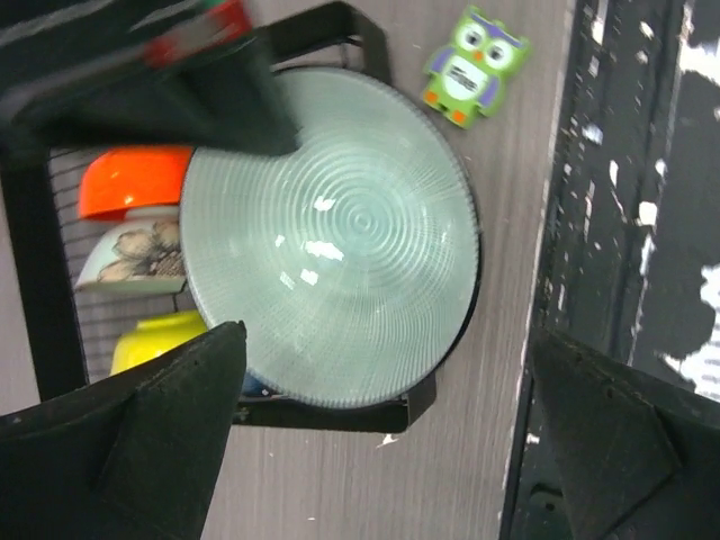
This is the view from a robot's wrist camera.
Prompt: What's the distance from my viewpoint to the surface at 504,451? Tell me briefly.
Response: Its depth is about 14.2 inches.

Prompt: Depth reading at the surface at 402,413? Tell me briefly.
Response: I'd say 13.1 inches.

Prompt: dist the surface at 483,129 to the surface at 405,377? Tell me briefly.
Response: Roughly 9.5 inches.

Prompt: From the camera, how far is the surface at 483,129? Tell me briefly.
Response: I'd say 13.5 inches.

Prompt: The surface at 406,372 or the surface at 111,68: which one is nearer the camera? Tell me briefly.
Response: The surface at 111,68, by the look of it.

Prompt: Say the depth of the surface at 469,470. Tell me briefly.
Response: I'd estimate 14.7 inches.

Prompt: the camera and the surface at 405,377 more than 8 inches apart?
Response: No.

